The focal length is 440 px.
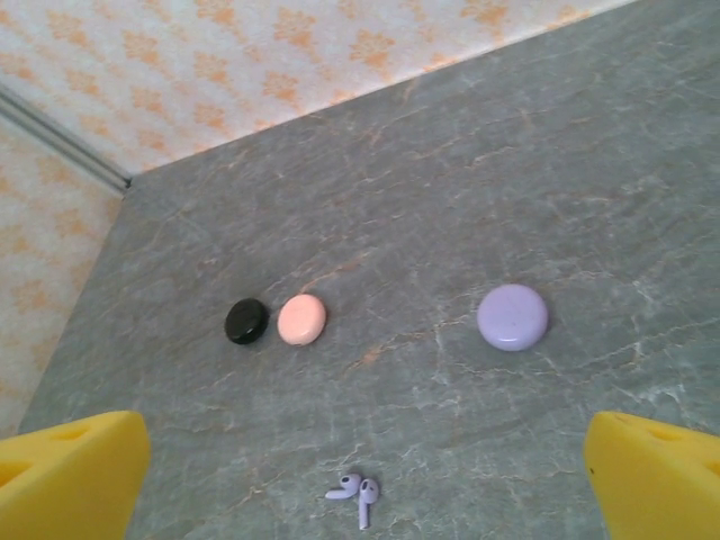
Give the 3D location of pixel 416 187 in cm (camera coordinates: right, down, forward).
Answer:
(5.2, -7.9, 44.1)

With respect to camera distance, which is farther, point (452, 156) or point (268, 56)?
point (268, 56)

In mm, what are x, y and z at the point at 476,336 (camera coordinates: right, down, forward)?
(86, 54, 337)

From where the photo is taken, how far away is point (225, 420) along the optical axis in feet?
1.384

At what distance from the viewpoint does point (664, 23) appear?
1.267 ft

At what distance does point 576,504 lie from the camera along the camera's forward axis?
0.847 feet

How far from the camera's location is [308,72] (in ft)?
1.885

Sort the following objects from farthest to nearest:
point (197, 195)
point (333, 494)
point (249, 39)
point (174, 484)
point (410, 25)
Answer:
point (197, 195)
point (249, 39)
point (410, 25)
point (174, 484)
point (333, 494)

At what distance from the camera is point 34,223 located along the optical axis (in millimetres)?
721

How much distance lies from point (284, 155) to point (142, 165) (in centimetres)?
38.6

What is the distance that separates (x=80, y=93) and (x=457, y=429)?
73.1 cm

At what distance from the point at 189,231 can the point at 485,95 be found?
423mm

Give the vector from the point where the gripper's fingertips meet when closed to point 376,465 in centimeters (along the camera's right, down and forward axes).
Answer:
(0.8, 11.4, 23.5)

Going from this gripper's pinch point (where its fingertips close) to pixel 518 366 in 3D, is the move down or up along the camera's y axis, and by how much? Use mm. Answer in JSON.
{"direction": "down", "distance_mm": 36}

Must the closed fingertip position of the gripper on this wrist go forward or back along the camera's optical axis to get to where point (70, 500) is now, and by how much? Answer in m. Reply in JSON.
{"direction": "back", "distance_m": 0.023}

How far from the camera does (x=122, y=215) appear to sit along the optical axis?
745 mm

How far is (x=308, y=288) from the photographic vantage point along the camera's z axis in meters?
0.449

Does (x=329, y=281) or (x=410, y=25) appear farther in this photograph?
(x=410, y=25)

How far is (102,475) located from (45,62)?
2.511ft

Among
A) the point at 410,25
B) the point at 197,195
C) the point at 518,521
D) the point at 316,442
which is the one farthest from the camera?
the point at 197,195

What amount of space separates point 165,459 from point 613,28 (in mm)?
603

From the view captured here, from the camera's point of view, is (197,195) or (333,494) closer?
(333,494)

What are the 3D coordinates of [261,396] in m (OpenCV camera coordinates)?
(-0.097, 0.123, 0.413)

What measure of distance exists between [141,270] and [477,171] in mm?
488

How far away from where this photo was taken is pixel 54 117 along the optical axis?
0.731 m

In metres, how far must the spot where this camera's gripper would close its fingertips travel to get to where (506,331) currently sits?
0.237

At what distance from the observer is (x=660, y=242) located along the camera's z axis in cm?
30.3
